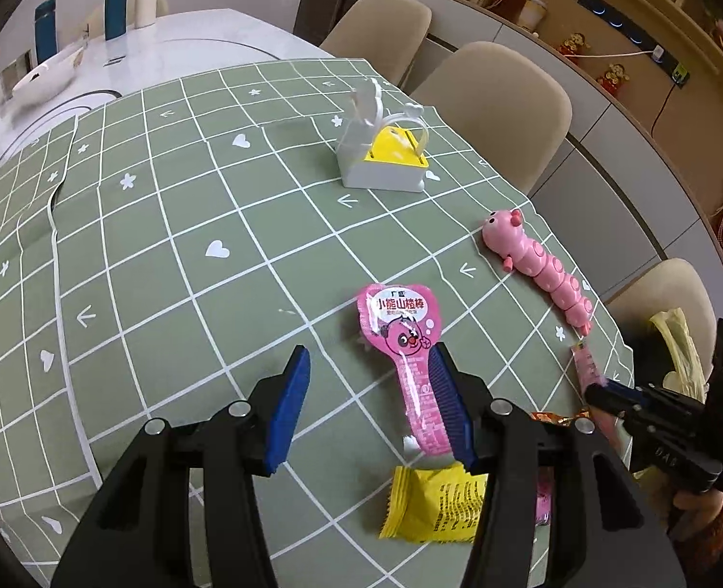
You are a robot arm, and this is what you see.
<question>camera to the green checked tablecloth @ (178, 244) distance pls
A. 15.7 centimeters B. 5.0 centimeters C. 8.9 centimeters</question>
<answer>A.</answer>
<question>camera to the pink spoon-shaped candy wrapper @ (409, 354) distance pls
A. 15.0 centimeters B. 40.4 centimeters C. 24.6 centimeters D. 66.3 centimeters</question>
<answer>A.</answer>
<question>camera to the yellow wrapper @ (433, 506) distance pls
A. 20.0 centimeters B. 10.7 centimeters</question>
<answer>B.</answer>
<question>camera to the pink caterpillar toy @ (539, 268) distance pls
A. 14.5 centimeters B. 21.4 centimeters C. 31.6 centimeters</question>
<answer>B.</answer>
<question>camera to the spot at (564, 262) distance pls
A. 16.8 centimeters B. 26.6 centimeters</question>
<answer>B.</answer>
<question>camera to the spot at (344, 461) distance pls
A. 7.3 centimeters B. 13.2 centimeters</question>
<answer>B.</answer>
